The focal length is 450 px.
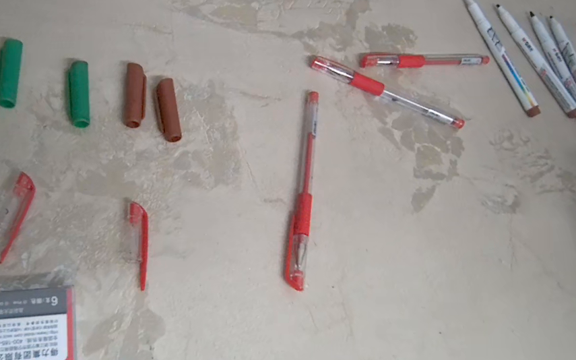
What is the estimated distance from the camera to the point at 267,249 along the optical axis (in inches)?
12.08

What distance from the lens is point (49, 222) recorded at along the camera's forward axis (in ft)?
0.814

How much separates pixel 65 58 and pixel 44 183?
8.7cm

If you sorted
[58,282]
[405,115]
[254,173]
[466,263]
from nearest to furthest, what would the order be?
[58,282] < [254,173] < [466,263] < [405,115]

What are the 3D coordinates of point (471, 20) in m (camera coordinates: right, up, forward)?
(0.177, 0.148, 0.505)

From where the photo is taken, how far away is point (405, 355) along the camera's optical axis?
32.6cm

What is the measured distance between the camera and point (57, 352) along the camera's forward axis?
0.211 metres

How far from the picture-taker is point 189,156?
0.307 m

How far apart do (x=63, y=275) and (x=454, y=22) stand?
428 mm

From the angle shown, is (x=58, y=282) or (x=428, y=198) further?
(x=428, y=198)

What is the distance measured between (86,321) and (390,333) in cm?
20.6

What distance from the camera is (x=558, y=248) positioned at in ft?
1.426

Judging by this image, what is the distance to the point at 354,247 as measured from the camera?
33.9 cm

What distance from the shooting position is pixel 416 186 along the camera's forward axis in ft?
1.274

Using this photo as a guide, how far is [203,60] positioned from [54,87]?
0.363 feet

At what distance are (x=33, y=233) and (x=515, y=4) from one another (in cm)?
53.0

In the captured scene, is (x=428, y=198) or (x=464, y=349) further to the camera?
(x=428, y=198)

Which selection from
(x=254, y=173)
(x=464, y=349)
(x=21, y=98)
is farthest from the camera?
(x=464, y=349)

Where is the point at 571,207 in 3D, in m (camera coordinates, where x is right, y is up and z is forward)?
(0.250, -0.026, 0.461)

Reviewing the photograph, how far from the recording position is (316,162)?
353 millimetres

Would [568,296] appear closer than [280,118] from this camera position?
No

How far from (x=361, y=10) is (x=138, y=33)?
211 mm

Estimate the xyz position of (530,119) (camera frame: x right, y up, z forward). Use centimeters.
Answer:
(22.4, 5.1, 48.4)
